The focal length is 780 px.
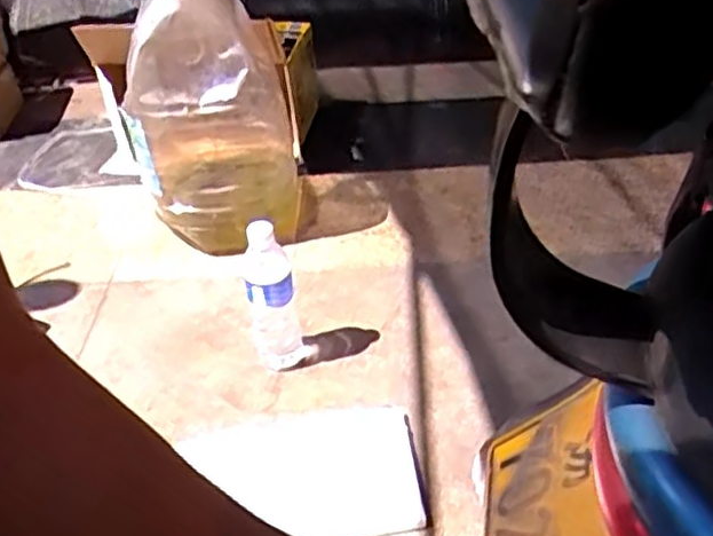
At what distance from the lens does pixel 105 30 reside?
1437mm

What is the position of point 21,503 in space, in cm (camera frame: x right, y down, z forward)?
(-13.4, 9.4, 32.2)

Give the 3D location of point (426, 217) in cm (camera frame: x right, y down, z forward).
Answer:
(12.2, -8.9, 134.7)

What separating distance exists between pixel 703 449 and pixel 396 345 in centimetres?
92.1

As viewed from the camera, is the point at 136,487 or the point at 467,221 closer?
the point at 136,487

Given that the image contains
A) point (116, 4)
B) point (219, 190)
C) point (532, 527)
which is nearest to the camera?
point (532, 527)

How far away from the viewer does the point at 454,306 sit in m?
1.165

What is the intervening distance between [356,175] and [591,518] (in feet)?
3.791

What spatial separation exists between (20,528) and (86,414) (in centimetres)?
5.0

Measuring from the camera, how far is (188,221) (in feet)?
4.209

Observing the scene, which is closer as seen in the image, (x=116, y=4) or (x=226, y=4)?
(x=226, y=4)

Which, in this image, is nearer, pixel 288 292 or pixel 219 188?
pixel 288 292

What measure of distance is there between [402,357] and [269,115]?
527 mm

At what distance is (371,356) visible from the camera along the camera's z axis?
112.4 centimetres

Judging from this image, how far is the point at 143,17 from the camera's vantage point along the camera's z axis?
1.165 metres

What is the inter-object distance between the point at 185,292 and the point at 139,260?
0.686 feet

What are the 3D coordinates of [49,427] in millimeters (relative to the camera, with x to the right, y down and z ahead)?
(-125, 65, 327)

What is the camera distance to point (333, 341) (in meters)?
1.141

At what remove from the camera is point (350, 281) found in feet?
4.096

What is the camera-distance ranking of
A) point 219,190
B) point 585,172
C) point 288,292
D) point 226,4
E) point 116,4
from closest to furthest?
1. point 288,292
2. point 226,4
3. point 219,190
4. point 585,172
5. point 116,4

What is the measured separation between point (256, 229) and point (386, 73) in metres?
0.940

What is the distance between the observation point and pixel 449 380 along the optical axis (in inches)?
42.20

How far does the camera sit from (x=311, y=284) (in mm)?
1225
